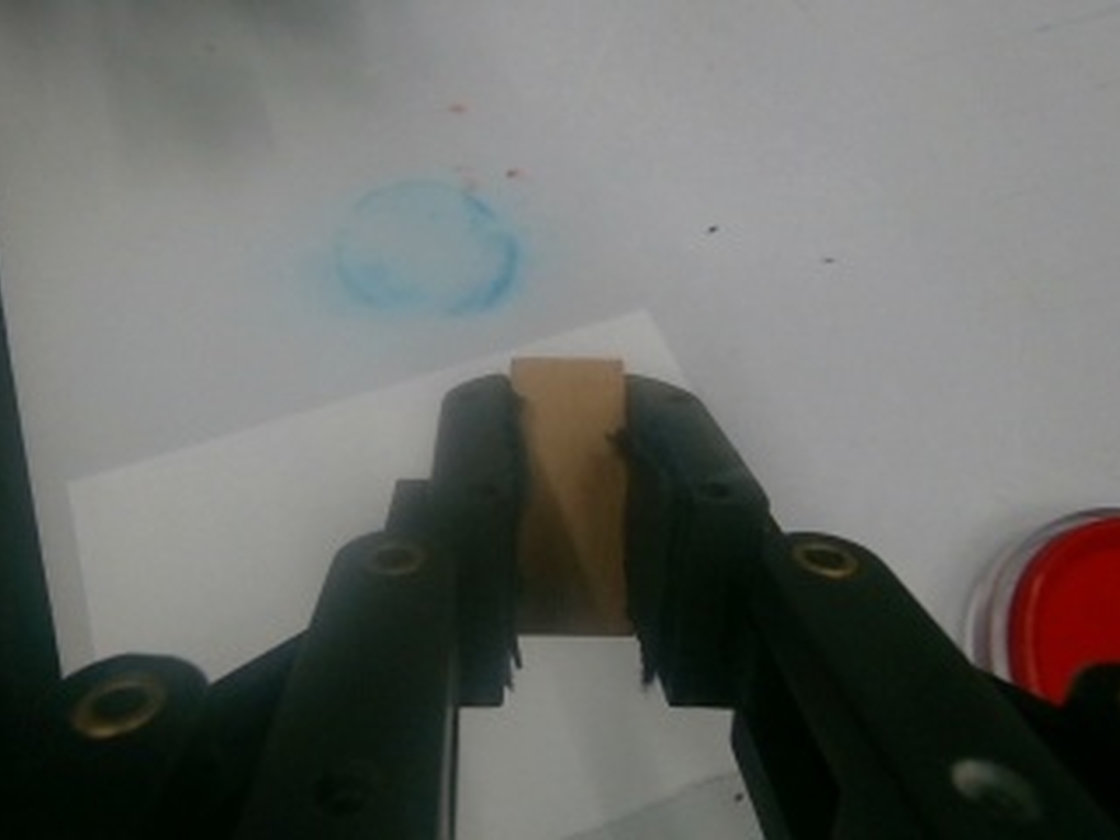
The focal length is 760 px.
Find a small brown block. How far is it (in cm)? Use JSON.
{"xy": [572, 390], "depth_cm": 10.1}
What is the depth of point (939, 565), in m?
0.177
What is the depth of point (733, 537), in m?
0.077
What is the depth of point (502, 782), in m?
0.150
